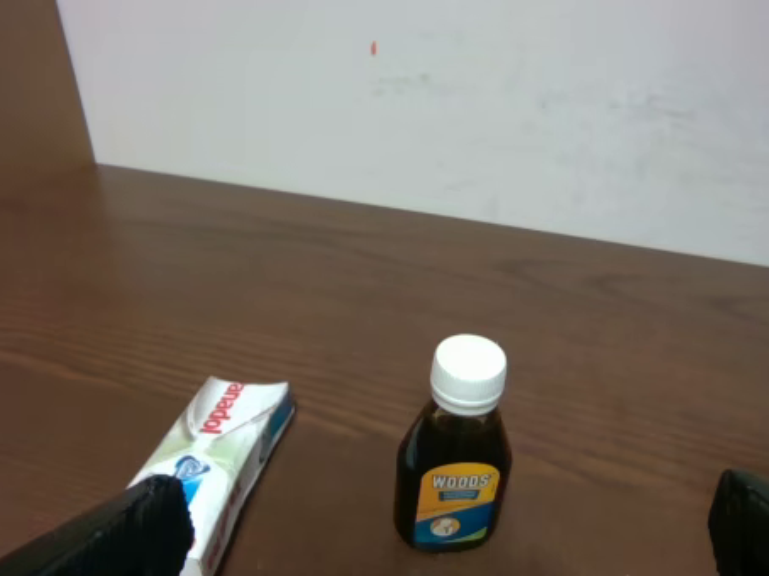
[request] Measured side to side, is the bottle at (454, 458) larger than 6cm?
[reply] No
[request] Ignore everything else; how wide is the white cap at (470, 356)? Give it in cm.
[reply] Side to side, the width of the white cap at (470, 356) is about 2.9cm.
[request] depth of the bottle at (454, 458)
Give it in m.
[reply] The depth of the bottle at (454, 458) is 0.232m.
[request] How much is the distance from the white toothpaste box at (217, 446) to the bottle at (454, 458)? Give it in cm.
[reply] In the real scene, the white toothpaste box at (217, 446) and the bottle at (454, 458) are separated by 12.4cm, point to point.
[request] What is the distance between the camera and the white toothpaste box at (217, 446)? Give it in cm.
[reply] Measured from the camera, the white toothpaste box at (217, 446) is 27.3cm away.
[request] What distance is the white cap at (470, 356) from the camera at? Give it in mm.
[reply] In camera coordinates, the white cap at (470, 356) has a depth of 221mm.
